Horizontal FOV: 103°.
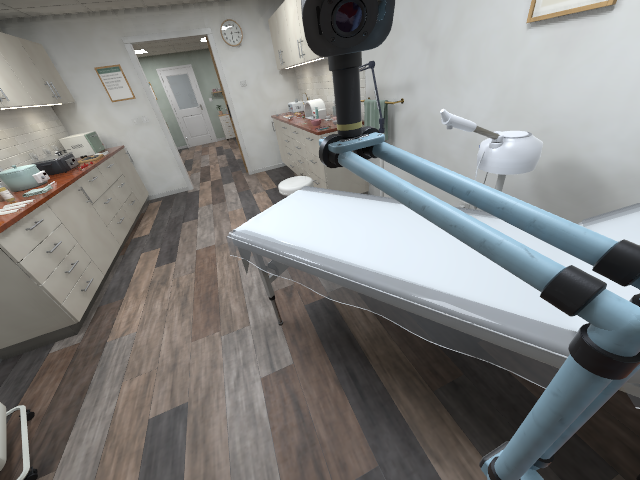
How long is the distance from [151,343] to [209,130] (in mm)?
7723

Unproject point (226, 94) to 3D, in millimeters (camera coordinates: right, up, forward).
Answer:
(-1446, 2250, 3911)

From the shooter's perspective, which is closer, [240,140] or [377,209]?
[377,209]

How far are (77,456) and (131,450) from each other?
270 millimetres

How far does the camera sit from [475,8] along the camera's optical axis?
4.409 feet

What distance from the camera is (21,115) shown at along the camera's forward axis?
2.73 m

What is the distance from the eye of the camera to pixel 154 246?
2.85 m

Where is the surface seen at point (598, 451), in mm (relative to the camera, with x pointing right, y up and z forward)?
(1079, -820, 980)

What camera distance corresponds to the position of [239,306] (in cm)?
189.3

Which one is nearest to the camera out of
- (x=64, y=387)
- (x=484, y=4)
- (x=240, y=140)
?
(x=484, y=4)

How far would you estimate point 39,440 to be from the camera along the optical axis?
1.30 meters

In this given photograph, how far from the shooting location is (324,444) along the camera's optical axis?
111.9cm

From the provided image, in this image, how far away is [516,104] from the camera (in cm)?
130.6

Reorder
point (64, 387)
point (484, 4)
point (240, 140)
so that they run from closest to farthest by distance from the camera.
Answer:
point (484, 4) < point (64, 387) < point (240, 140)

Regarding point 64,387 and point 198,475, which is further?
point 64,387

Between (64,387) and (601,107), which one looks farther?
(64,387)

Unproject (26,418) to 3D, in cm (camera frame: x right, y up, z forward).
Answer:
(-154.0, -93.6, 132.7)

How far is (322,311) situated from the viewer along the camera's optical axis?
5.720 ft

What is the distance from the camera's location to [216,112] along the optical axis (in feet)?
25.48

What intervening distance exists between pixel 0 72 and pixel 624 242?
392.8 cm

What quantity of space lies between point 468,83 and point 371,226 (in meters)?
1.13

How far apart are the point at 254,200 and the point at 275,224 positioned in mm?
2394

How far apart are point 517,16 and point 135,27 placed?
166.13 inches
